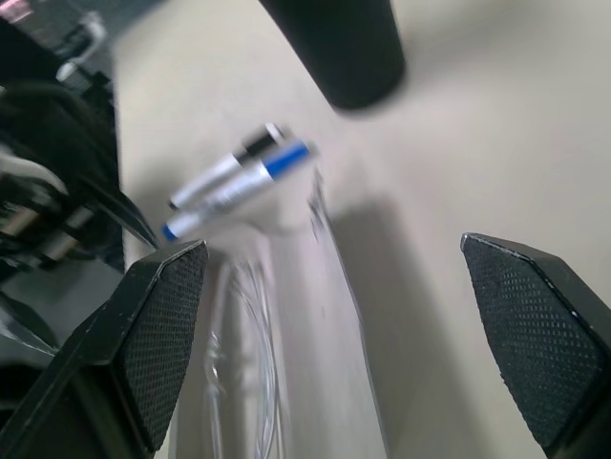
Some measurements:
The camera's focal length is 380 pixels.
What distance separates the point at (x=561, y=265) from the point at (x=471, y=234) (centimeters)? 2.7
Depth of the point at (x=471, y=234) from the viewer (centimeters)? 9.9
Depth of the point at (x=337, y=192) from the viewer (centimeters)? 24.8
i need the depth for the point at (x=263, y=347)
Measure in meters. 0.220
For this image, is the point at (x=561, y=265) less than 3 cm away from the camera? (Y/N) N
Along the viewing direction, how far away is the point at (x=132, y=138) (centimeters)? 43.3
